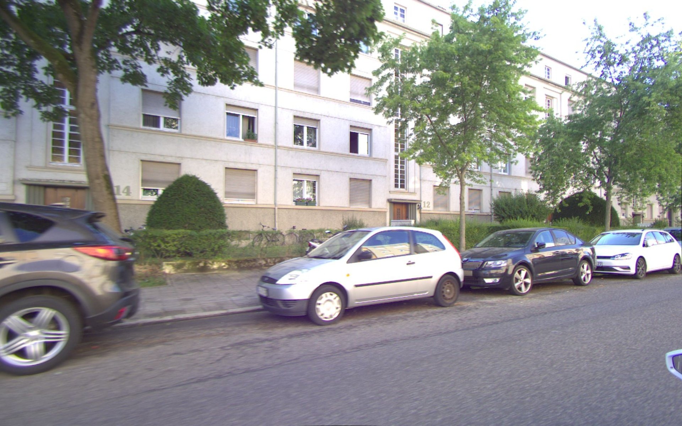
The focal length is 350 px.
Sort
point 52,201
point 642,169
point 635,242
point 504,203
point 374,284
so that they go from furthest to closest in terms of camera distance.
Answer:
1. point 504,203
2. point 642,169
3. point 52,201
4. point 635,242
5. point 374,284

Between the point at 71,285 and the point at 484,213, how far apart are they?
1061 inches

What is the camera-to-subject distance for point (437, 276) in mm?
6230

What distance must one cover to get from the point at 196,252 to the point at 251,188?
8.40m

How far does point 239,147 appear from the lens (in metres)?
17.4

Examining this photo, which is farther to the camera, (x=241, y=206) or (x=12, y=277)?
(x=241, y=206)

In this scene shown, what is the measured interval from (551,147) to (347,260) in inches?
810

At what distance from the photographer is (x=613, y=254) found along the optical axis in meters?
10.3

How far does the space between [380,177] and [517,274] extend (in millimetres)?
14836

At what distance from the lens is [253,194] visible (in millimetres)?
17885

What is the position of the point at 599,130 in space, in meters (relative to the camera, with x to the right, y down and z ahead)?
(15.86, -5.06, 21.70)

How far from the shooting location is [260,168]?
59.0ft

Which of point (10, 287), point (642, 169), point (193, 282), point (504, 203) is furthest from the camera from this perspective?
point (504, 203)

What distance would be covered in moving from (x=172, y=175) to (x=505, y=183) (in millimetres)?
24432

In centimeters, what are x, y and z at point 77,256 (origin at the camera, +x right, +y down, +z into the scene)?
(-278, 41, 366)

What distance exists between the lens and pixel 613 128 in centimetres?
1880

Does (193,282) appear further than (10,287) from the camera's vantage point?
Yes

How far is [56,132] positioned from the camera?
15.8 m

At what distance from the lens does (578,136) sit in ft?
68.0

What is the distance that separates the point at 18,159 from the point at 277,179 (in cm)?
1022

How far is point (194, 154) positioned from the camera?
16.3 metres

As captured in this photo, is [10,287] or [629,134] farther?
[629,134]

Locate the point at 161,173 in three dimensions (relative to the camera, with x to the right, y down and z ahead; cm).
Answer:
(-818, -181, 1574)
